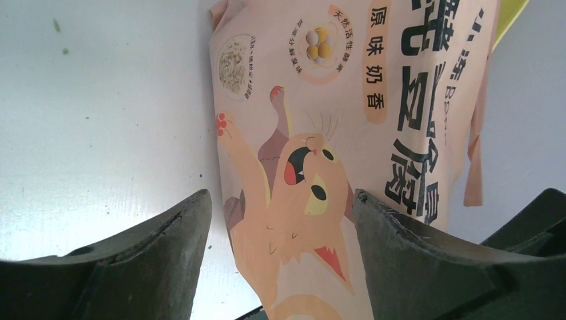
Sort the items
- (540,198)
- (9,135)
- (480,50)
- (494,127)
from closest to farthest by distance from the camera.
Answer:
(480,50)
(9,135)
(540,198)
(494,127)

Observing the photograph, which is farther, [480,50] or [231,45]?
[231,45]

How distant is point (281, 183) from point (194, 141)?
0.11m

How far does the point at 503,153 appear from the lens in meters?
0.62

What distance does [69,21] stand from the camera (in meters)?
0.17

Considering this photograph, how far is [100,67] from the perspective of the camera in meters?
0.19

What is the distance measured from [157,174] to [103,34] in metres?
0.11

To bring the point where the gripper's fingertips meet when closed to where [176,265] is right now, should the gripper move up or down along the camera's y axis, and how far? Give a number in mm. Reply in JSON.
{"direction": "down", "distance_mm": 19}

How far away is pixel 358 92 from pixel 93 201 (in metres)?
0.20

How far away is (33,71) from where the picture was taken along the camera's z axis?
0.555ft

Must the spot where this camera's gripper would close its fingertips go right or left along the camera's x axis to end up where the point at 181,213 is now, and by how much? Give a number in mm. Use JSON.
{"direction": "left", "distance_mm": 37}

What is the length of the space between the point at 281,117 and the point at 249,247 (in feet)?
0.35

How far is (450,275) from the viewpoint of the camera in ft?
0.20

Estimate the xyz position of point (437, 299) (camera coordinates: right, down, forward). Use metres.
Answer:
(0.036, 0.033, 0.067)

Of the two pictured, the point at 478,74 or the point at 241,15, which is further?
the point at 241,15

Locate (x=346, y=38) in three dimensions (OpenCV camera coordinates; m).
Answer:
(0.029, -0.058, 0.136)

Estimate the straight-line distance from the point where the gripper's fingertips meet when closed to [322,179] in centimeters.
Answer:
2.6

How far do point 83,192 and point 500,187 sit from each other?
756 mm

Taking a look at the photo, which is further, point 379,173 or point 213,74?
point 213,74

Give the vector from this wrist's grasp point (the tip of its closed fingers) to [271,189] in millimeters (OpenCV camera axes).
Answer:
(-7, 1, 44)

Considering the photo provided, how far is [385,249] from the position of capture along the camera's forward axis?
0.10 metres

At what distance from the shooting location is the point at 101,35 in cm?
18.9

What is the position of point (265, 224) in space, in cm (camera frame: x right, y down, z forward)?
(-1.4, 4.5, 20.3)

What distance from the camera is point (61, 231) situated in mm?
199

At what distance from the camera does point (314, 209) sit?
0.551ft

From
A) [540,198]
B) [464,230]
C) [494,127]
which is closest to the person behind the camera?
[540,198]

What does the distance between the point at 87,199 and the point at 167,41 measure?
13.3 centimetres
